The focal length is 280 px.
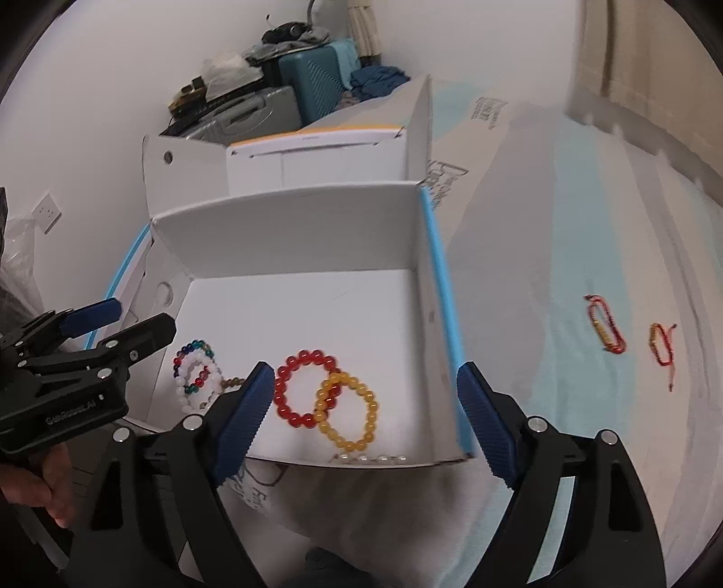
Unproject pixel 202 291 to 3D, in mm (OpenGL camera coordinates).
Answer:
(-235, 5, -342)

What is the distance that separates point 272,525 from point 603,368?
383 mm

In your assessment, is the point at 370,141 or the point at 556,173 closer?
the point at 370,141

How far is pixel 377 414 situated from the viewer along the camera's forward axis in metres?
0.237

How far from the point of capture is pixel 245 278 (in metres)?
0.348

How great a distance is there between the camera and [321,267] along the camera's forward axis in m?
0.338

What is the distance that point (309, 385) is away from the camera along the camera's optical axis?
257mm

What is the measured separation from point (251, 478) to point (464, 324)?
10.75 inches

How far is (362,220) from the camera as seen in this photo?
280 millimetres

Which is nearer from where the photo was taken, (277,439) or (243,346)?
(277,439)

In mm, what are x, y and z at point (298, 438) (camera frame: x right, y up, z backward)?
(-65, -132, -227)

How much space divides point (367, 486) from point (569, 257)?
1.288 feet

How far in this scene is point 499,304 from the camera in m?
0.294

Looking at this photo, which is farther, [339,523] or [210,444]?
[339,523]

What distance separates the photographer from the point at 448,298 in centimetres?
16.8

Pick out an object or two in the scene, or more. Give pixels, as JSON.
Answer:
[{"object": "red bracelet", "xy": [283, 388]}, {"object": "pearl strand", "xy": [374, 458]}]

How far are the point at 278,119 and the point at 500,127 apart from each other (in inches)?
27.51

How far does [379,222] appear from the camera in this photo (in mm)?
283
